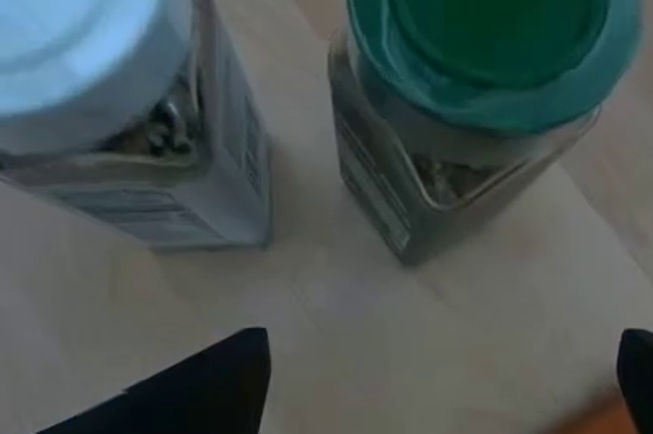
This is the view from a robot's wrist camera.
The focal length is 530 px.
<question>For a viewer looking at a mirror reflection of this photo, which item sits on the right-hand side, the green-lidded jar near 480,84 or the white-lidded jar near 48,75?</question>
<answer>the white-lidded jar</answer>
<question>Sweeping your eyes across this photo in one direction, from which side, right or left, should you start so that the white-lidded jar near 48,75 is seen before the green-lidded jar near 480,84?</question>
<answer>left</answer>
